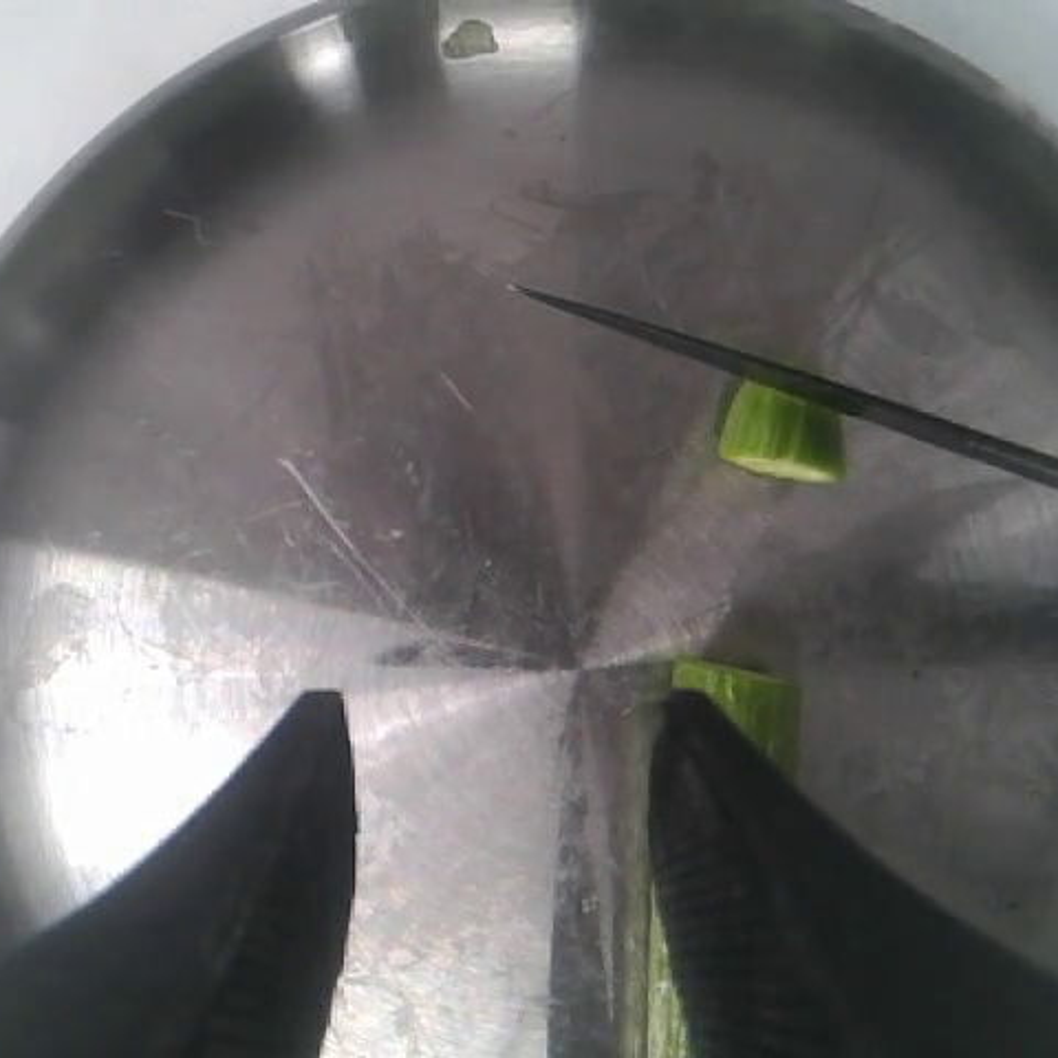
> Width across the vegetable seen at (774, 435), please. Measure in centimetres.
1.5 centimetres
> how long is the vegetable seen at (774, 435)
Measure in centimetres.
2.4 centimetres
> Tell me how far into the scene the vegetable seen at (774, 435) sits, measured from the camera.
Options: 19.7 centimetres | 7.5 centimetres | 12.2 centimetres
19.7 centimetres
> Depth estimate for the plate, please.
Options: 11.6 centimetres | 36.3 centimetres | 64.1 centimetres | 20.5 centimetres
20.5 centimetres
